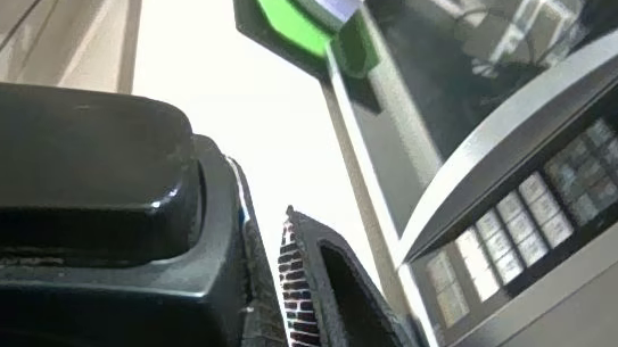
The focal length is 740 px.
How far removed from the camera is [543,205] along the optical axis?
53.7cm

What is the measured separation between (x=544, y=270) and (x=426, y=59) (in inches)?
10.90

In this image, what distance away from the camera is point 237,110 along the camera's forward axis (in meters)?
0.721

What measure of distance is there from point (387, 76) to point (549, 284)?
31.4cm

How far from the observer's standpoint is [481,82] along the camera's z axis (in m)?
0.643

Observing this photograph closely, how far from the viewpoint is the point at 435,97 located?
69.0cm

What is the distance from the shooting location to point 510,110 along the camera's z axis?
0.563 meters

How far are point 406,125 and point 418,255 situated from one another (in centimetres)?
14.7

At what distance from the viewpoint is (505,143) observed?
557mm

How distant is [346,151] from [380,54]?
105 millimetres

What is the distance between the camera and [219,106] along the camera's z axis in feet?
2.309

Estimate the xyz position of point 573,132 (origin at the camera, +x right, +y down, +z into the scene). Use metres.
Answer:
(0.171, -0.024, 0.543)

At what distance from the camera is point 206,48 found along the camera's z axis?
30.74 inches

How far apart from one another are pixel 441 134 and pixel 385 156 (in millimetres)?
67

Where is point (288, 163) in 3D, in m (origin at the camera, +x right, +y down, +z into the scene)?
(-0.021, -0.008, 0.706)

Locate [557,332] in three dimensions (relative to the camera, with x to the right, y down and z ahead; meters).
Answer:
(0.169, 0.113, 0.547)

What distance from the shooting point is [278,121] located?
759mm
